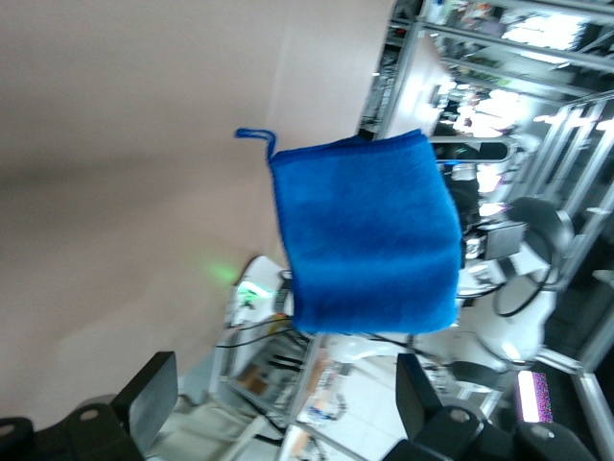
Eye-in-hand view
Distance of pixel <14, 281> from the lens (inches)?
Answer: The camera is 18.2 in from pixel <14, 281>.
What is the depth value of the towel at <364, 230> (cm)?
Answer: Somewhere near 21.4 cm.
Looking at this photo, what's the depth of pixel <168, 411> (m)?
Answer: I'd estimate 0.146 m.
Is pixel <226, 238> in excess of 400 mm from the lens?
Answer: yes
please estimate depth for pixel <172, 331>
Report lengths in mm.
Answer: Roughly 833 mm from the viewpoint.
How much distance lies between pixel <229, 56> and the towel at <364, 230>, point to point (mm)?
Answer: That's roughly 590 mm.
